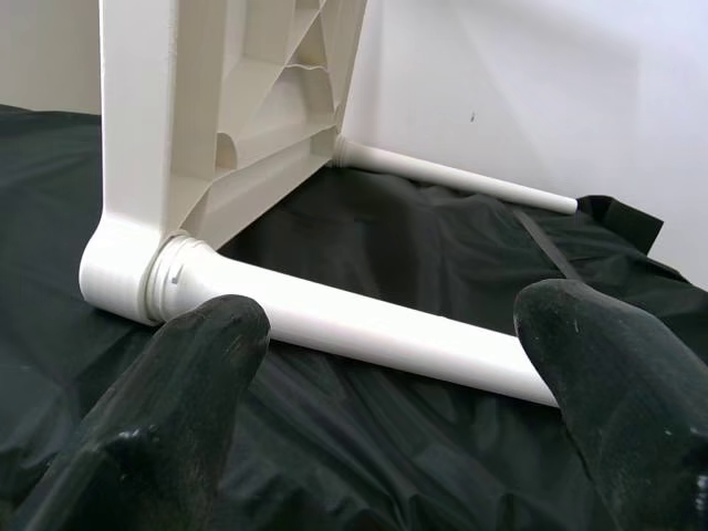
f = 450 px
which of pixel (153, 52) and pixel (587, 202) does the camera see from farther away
Pixel (587, 202)

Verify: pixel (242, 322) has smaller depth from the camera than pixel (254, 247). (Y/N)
Y

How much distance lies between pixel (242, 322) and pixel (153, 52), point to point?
6.4 in

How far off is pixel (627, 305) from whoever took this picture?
3.1 in

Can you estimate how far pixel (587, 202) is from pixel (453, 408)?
23.2 in

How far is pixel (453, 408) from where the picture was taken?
7.6 in

